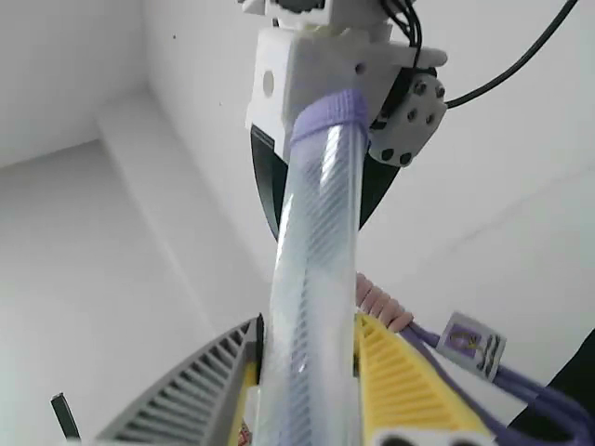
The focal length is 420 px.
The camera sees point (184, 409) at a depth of 4.2 inches.
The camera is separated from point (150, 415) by 4.1 inches.
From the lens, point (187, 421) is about 4.1 inches away.
